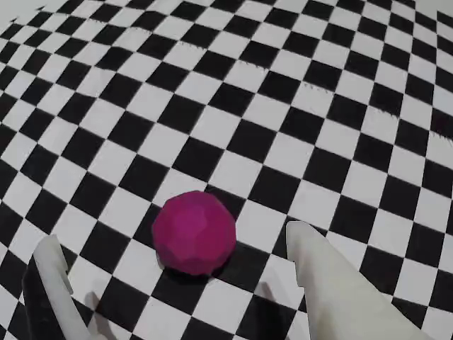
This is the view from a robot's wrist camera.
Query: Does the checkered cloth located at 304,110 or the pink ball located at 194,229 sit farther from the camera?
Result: the checkered cloth
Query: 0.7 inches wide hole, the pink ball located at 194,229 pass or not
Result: no
